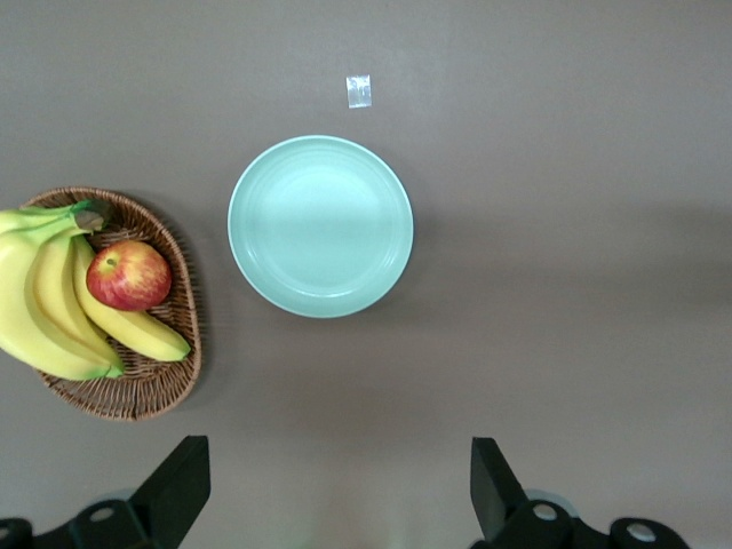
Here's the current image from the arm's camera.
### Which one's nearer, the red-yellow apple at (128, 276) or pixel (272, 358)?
The red-yellow apple at (128, 276) is closer.

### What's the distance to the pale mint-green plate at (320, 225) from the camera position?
About 491 millimeters.

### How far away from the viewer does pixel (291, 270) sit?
Its depth is about 504 millimeters.

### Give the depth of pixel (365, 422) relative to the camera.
Maybe 573 millimeters.

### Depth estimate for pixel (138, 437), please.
Looks like 584 millimeters.

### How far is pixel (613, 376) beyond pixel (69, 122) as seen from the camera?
Just about 85 millimeters.

